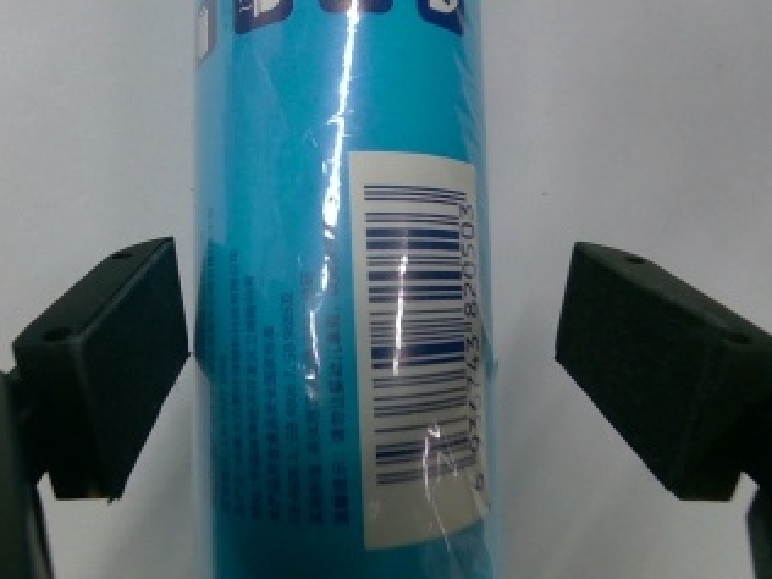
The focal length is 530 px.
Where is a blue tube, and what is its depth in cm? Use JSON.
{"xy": [338, 238], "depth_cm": 8.4}
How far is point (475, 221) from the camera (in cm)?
9.3
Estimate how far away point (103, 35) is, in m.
0.142
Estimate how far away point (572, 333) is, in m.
0.101
